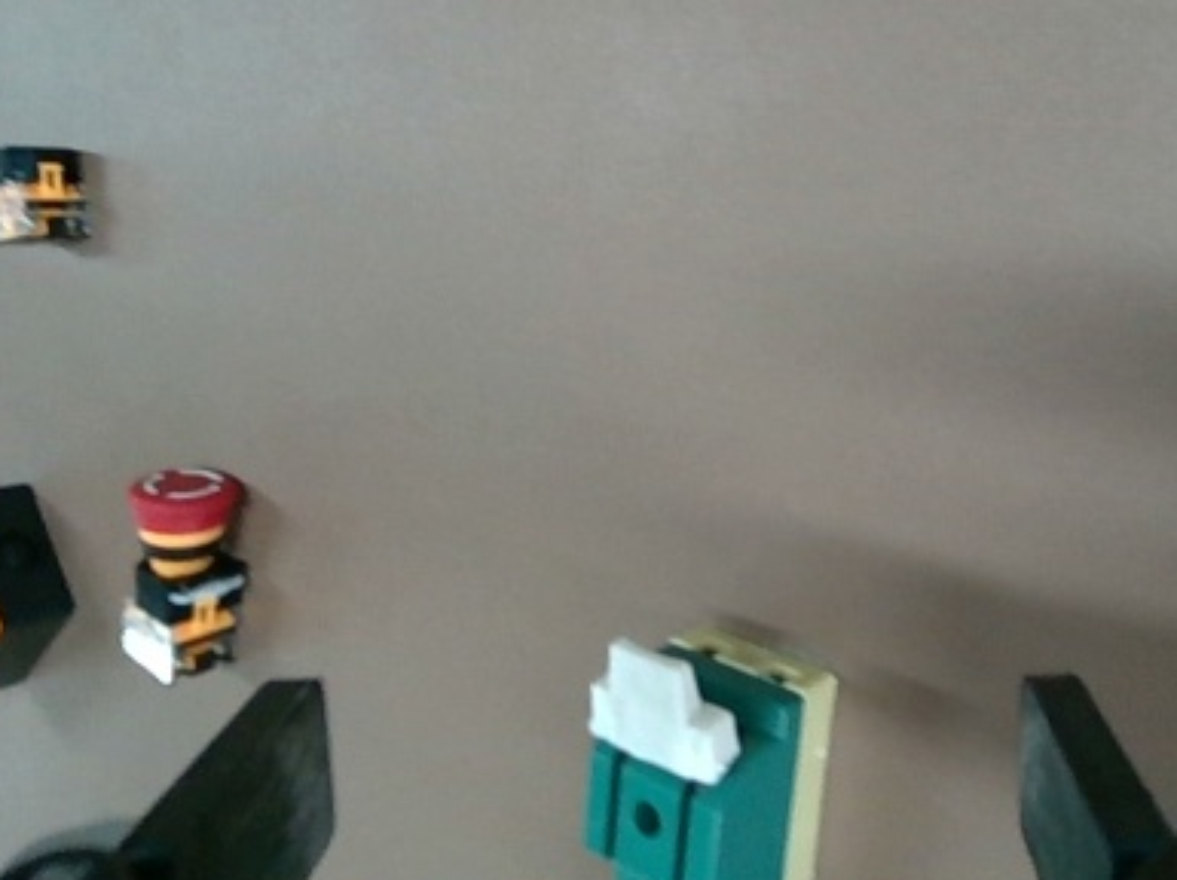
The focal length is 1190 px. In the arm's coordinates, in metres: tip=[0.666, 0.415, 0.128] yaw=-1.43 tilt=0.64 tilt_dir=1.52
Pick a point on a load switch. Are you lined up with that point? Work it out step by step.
Load switch: pixel (686, 835)
Spot straight below the gripper: (1050, 543)
Offset right in the image ~ -0.075 m
Offset up in the image ~ -0.070 m
Image right, in the arm's axes = (cos(yaw), sin(yaw)) = (cos(-1.43), sin(-1.43)) = (0.140, -0.990)
Image up, in the arm's axes = (-sin(yaw), cos(yaw)) = (0.990, 0.140)
Move = offset right * image right + offset up * image up = -0.075 * (0.140, -0.990) + (-0.070) * (0.990, 0.140) = (-0.080, 0.064) m
Goal = tip + move = (0.666, 0.415) + (-0.080, 0.064) = (0.586, 0.479) m
Distance to move = sqrt((-0.080)**2 + 0.064**2) = 0.102 m
Lined up (within 0.02 m)? 0.102 >= 0.02, so no
